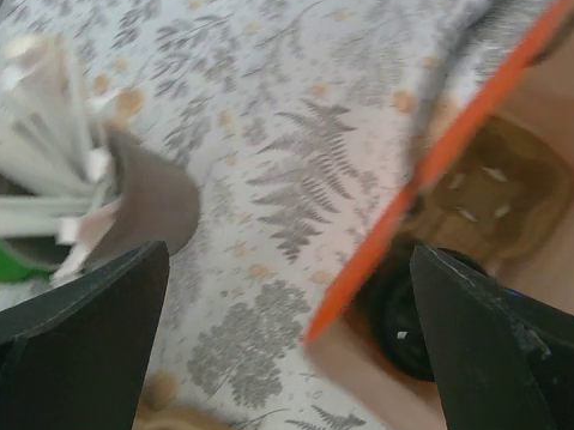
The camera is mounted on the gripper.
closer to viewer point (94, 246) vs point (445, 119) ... Point (94, 246).
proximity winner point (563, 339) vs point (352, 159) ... Point (563, 339).
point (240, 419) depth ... 17.2 inches.
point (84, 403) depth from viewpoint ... 3.8 inches.
